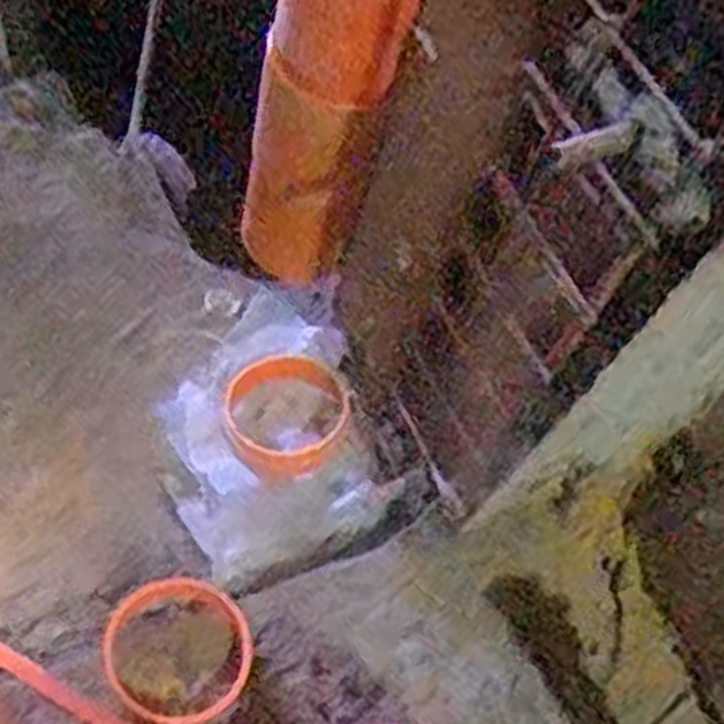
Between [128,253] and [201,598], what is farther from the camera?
[128,253]

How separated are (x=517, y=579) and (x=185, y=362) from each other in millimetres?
283

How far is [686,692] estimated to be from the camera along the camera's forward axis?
64.0 cm

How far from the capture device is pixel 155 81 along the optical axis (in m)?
0.877

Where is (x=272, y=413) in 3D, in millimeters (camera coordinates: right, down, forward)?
(-65, 38, 709)

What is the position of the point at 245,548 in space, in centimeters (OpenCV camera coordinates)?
(-7.9, 12.7, 65.9)

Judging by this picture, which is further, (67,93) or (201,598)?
(67,93)

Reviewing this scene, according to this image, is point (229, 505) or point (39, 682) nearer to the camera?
point (39, 682)

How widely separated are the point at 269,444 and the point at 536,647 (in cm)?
22.6

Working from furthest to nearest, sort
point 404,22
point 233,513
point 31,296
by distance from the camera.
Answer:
point 31,296
point 233,513
point 404,22

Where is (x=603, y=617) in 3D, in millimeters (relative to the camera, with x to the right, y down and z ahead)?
(160, 171, 667)

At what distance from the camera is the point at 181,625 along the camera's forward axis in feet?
1.977

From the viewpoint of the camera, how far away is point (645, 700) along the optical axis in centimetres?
64.5

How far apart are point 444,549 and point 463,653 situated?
6.9 centimetres

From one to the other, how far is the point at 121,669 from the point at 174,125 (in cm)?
50.7

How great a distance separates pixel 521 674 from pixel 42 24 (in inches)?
25.94

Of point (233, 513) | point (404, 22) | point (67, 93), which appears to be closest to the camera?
point (404, 22)

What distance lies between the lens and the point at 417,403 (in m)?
0.642

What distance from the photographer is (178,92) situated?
2.921 ft

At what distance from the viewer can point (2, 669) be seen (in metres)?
0.575

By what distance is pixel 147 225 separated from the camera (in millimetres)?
798

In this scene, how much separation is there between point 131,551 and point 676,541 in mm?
352

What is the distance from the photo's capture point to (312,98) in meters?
0.560
